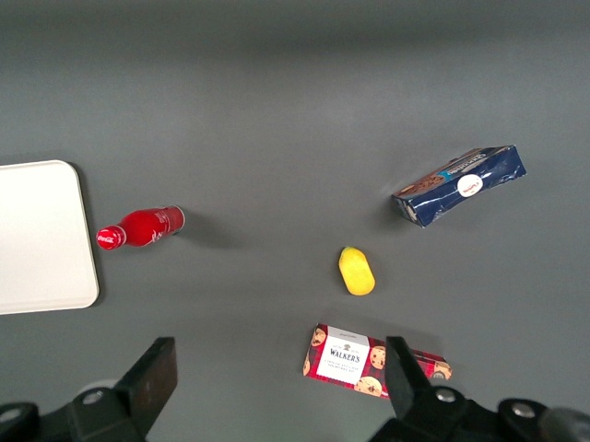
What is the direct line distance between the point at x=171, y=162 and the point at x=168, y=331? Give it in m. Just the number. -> 0.302
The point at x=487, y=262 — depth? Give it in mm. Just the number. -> 598
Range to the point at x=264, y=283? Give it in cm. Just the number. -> 61.8
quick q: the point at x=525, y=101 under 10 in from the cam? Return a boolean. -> false
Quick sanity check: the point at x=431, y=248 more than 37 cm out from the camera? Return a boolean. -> true
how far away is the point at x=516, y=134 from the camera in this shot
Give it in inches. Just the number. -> 22.4
